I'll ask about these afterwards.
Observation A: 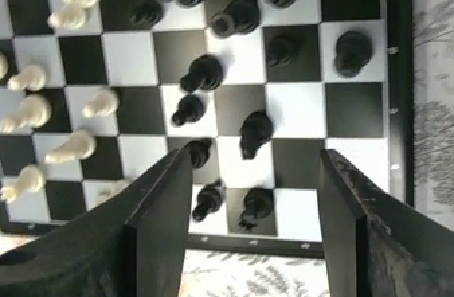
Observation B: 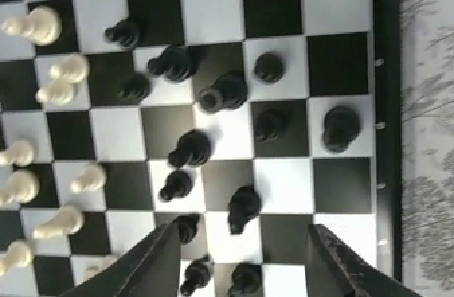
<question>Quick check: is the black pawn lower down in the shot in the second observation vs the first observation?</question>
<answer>Yes.</answer>
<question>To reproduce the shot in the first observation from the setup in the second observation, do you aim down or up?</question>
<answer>Down.</answer>
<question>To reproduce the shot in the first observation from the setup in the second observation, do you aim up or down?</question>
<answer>Down.</answer>
